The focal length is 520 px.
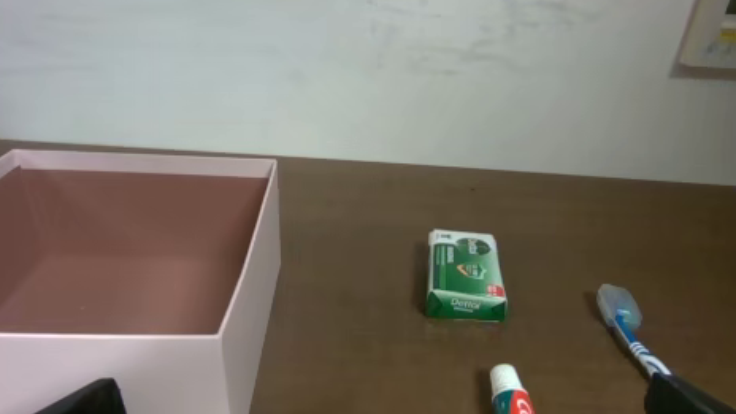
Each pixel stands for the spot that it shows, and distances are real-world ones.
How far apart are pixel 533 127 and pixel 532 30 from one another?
11.0 centimetres

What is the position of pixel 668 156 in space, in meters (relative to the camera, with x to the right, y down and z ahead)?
(0.366, -0.062, 0.620)

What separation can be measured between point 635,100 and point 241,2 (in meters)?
0.455

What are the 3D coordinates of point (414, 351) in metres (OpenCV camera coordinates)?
(0.032, 0.097, 0.344)

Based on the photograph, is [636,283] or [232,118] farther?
[232,118]

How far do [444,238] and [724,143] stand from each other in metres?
0.424

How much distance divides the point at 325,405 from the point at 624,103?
495 mm

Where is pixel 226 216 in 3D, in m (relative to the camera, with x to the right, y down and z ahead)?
(-0.109, 0.008, 0.400)

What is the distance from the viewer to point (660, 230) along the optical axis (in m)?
0.517

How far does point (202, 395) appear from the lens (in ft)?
0.749

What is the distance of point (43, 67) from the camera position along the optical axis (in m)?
0.590

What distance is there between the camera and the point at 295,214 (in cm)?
50.2

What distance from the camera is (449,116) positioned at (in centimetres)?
60.4

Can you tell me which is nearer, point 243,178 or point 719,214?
point 243,178

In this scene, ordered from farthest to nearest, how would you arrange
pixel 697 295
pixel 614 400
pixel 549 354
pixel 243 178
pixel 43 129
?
pixel 43 129
pixel 697 295
pixel 243 178
pixel 549 354
pixel 614 400

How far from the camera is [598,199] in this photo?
574mm

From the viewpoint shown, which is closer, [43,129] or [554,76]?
[554,76]

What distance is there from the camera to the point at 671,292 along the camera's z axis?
421 millimetres

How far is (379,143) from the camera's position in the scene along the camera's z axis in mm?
622

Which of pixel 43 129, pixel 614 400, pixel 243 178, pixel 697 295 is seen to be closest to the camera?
pixel 614 400

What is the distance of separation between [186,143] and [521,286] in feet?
1.408

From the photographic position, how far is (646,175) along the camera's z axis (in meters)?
0.633

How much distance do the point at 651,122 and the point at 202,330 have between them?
545 millimetres
